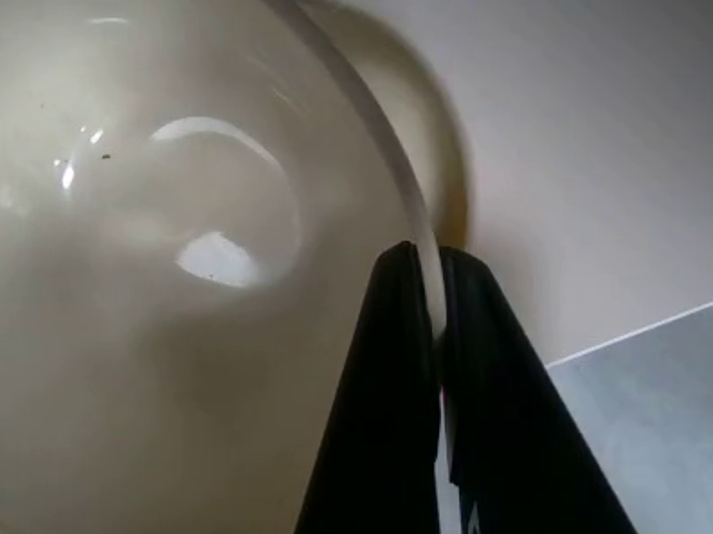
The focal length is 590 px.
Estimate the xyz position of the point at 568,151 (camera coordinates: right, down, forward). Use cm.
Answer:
(8.3, -4.5, 22.8)

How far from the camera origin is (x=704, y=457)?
514 millimetres

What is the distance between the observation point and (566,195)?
0.728 feet

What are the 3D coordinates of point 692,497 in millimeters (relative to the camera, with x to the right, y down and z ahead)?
(307, 211, 515)

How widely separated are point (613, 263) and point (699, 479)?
1.417ft

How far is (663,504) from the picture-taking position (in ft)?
1.718

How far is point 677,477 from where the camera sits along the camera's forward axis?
1.710 ft

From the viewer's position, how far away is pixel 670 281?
0.186 metres

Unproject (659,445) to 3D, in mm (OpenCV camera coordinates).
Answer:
(283, 167, 529)

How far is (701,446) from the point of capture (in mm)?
516

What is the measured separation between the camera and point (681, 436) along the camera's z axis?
523mm

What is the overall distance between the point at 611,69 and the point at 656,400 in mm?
406

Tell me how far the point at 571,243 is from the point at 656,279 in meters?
0.034

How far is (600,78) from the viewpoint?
234 mm

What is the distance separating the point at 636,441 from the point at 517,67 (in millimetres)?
435

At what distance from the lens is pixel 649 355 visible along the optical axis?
0.543 meters
